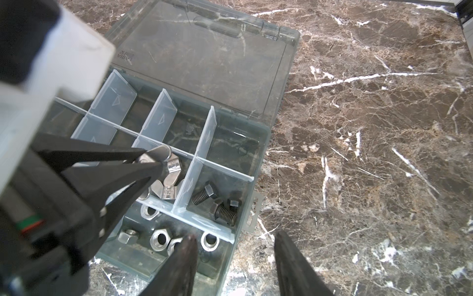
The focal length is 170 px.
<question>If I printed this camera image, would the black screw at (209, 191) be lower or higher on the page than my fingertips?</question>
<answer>higher</answer>
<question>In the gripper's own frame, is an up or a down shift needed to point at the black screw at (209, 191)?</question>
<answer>down</answer>
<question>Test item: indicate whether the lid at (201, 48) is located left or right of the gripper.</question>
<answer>left</answer>
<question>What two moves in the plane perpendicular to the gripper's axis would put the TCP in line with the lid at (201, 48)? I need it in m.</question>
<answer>left 0.061 m, then up 0.100 m</answer>
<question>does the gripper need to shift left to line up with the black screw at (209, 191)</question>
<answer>yes</answer>
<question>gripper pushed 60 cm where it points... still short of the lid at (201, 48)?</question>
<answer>no</answer>
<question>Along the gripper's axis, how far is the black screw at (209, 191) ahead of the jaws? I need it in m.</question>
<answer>about 0.106 m</answer>
